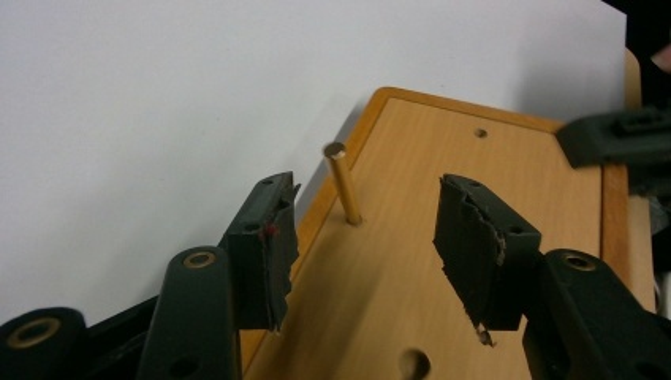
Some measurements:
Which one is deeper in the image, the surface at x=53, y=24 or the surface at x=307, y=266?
the surface at x=53, y=24
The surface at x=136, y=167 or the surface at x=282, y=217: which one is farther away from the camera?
the surface at x=136, y=167
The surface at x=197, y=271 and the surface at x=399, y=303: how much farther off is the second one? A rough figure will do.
65 millimetres
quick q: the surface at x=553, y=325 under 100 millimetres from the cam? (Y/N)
Y
